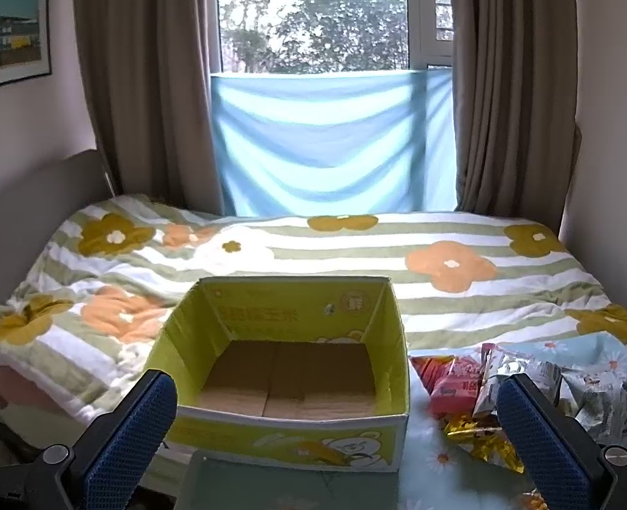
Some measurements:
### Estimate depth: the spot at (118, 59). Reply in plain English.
The spot at (118, 59) is at a depth of 46.6 in.

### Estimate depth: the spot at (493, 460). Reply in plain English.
The spot at (493, 460) is at a depth of 13.2 in.

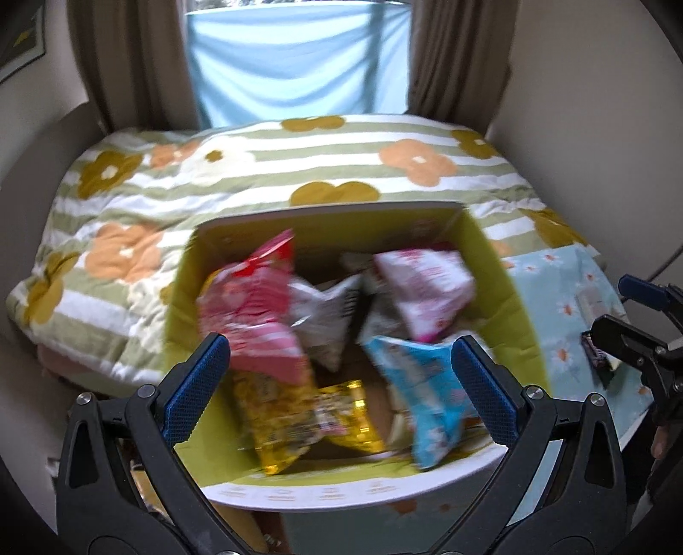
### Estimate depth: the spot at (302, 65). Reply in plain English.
The spot at (302, 65) is at a depth of 34.4 in.

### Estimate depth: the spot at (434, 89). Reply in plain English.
The spot at (434, 89) is at a depth of 36.8 in.

